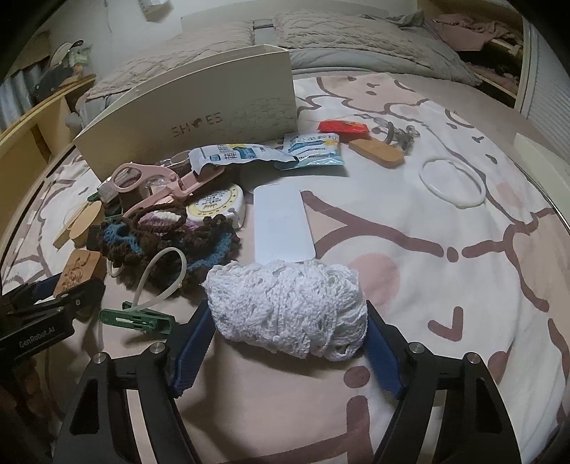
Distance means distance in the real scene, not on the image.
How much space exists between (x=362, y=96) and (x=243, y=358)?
0.471 metres

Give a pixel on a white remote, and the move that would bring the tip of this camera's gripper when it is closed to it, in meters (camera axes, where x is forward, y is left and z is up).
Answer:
(281, 225), offset (0.023, 0.005, 0.051)

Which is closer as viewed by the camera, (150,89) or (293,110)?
(293,110)

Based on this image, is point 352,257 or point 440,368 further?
point 352,257

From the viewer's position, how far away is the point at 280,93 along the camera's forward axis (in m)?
0.209

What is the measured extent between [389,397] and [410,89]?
58.0 centimetres

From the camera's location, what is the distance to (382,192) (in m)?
0.173

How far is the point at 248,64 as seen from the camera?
0.171 meters

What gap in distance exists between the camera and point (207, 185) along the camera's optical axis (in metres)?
0.175

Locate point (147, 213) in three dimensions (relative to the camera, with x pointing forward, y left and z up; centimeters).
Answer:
(13.5, 10.1, 2.3)

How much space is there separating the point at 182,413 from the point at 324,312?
9.6 cm

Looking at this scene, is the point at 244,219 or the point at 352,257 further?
the point at 244,219

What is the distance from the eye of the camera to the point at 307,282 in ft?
0.300

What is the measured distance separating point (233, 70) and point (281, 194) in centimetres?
15.3

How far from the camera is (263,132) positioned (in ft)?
0.811

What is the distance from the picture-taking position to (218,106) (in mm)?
205

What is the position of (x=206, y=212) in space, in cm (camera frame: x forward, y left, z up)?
(15.9, 6.1, 2.5)

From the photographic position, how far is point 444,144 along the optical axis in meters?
0.219
